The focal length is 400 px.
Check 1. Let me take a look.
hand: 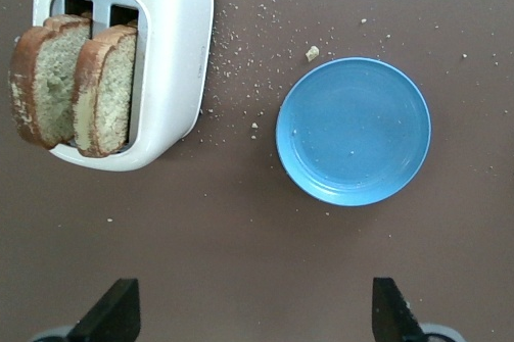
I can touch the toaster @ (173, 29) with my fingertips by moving 8.9 cm to the left, 14.2 cm up and 20.8 cm forward.
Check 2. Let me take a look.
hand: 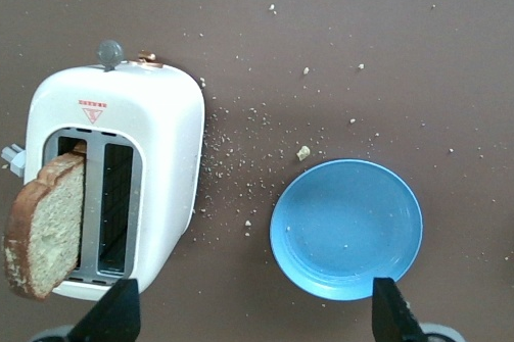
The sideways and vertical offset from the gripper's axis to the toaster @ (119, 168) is 15.1 cm to the left and 1.1 cm up.
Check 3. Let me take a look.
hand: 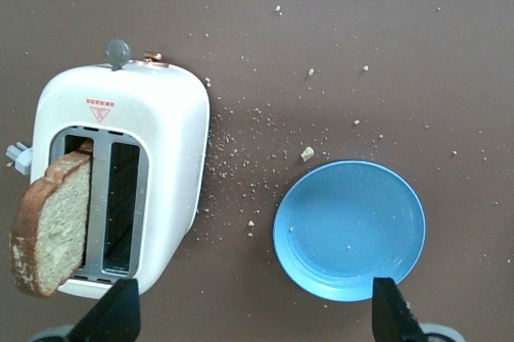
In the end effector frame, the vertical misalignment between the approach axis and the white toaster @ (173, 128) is 5.3 cm up.
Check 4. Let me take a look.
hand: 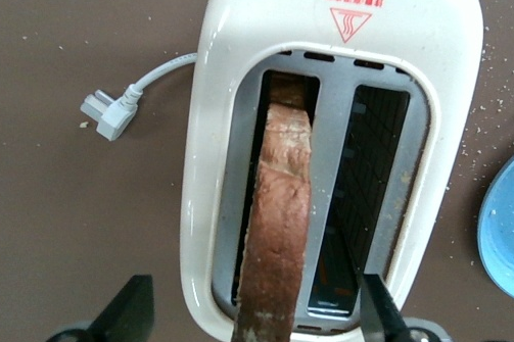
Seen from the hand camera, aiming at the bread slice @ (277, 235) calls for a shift up.
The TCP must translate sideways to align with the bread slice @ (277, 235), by 0.9 cm to the right.
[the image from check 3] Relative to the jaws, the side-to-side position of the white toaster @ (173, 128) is 8.7 cm to the left.
